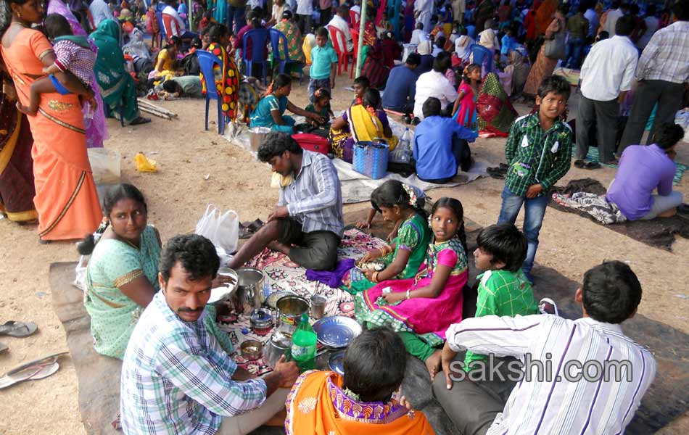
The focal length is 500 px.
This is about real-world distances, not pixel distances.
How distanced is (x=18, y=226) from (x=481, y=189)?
4690 millimetres

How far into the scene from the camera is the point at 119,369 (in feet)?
9.16

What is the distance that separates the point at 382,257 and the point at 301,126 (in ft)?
10.9

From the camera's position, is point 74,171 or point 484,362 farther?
point 74,171

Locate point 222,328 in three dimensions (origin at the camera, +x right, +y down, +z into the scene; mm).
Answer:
(-775, 702, 3160)

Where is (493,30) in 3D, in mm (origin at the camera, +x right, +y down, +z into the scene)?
(2931, -3672, 9797)

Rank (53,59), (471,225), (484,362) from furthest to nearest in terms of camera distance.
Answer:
(471,225), (53,59), (484,362)

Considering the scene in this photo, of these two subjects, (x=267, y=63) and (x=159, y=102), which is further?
(x=267, y=63)

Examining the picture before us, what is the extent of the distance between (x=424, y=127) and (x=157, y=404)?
4482 mm

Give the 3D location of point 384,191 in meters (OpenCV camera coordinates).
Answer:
(0.27, -0.17, 3.28)

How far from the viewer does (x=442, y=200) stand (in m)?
3.06

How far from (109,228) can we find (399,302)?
5.65 ft

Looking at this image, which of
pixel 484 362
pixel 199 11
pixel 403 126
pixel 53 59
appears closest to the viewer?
pixel 484 362

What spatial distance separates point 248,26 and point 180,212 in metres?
5.18

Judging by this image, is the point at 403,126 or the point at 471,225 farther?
the point at 403,126

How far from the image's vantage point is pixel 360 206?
5.25 m

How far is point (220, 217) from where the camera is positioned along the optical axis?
3.75m

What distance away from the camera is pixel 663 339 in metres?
3.37

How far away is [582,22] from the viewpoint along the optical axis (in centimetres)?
1105

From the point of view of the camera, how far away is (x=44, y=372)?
9.29 feet

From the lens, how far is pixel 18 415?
257 centimetres

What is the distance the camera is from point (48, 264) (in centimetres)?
382

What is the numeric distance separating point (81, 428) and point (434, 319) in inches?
78.7
